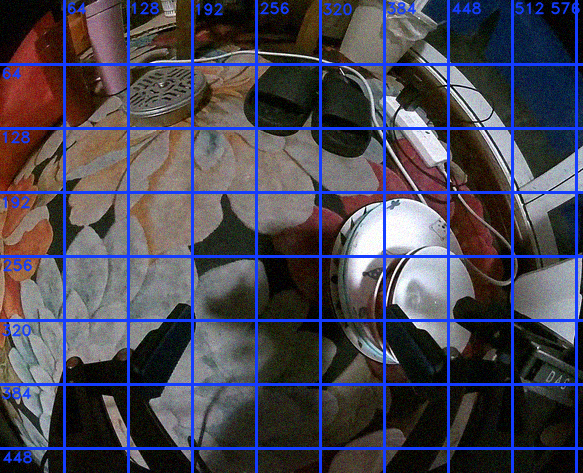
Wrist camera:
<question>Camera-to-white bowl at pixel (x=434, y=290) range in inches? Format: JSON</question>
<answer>{"answer_in": 7}</answer>
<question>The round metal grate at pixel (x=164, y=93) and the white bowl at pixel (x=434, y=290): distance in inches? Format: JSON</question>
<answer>{"answer_in": 16}</answer>
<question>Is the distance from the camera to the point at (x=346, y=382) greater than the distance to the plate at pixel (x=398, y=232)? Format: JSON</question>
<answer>{"answer": false}</answer>
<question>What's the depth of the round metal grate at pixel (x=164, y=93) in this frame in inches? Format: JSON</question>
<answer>{"answer_in": 9}</answer>
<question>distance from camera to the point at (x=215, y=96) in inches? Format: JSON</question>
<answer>{"answer_in": 12}</answer>
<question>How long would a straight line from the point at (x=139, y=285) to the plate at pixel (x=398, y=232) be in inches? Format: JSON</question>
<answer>{"answer_in": 12}</answer>
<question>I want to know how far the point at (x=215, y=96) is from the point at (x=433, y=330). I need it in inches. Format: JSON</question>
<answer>{"answer_in": 17}</answer>
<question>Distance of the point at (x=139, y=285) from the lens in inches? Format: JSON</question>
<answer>{"answer_in": 8}</answer>
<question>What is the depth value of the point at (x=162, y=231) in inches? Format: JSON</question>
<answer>{"answer_in": 9}</answer>
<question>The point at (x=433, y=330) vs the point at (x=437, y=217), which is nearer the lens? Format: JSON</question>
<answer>{"answer": "point at (x=433, y=330)"}</answer>
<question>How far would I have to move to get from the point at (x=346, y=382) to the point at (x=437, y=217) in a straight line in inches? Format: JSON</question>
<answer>{"answer_in": 9}</answer>
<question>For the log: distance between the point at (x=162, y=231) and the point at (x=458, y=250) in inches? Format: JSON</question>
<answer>{"answer_in": 14}</answer>
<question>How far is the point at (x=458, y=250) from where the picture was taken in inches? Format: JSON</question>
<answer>{"answer_in": 9}</answer>
